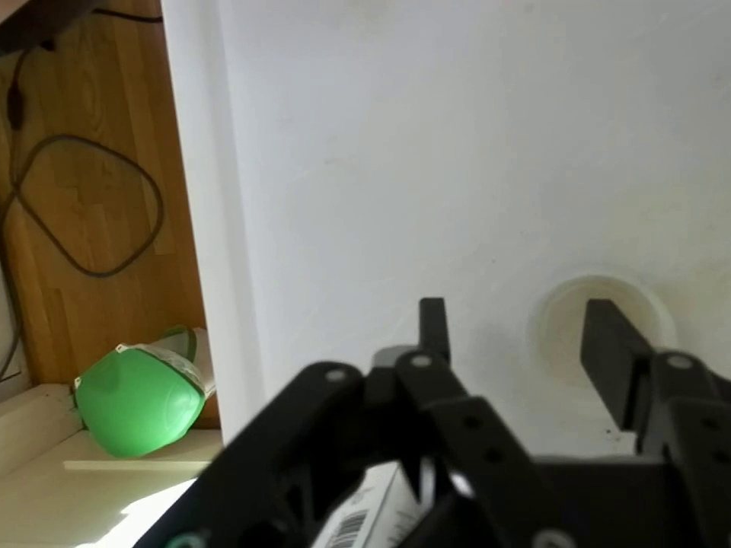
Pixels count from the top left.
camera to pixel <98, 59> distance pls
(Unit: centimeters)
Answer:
134.0 centimeters.
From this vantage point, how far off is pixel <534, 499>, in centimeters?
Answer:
7.4 centimeters.
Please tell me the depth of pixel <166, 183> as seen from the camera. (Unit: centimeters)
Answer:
135.4 centimeters.
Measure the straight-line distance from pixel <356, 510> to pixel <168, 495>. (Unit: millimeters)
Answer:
1153 millimeters.
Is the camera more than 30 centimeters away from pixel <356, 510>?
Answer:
No.
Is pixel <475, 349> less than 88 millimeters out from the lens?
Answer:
No.
